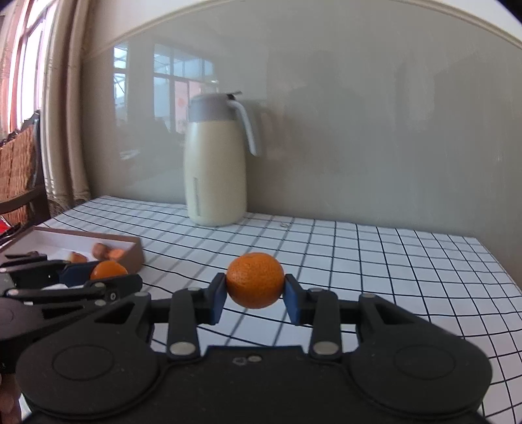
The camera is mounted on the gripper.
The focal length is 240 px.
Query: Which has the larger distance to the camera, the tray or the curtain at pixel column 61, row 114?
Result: curtain
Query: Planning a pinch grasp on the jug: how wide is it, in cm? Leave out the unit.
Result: 13.1
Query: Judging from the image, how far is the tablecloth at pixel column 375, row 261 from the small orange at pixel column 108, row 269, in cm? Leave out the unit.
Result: 38.2
